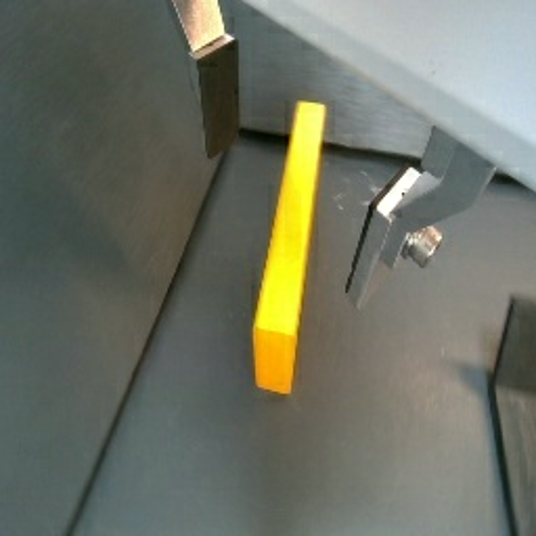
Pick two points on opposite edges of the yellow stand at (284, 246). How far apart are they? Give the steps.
Actual size: about 2.0 cm
Opposite edges: (270, 244), (307, 249)
Size in the image = sqrt((307 - 270)^2 + (249 - 244)^2) = 37 px
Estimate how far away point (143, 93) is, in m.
0.236
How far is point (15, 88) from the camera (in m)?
0.175
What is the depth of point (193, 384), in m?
0.198
